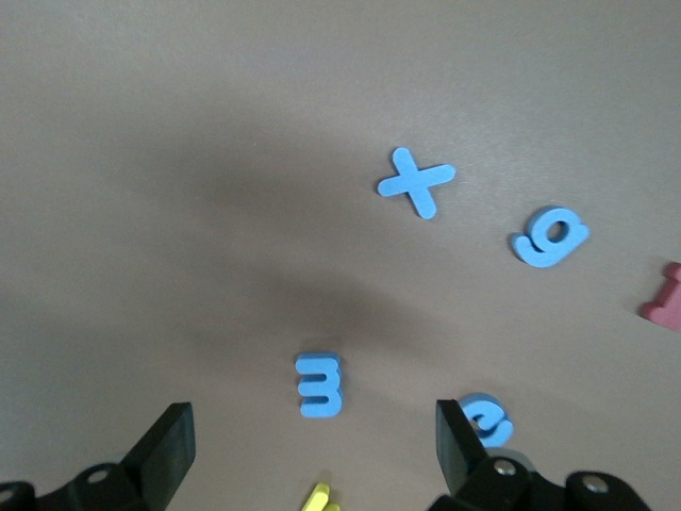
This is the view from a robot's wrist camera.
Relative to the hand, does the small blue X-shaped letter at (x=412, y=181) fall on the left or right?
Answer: Right
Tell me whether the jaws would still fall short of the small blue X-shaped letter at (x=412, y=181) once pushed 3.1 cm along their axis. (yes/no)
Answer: Yes
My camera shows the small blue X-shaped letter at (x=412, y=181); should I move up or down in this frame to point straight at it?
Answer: Up
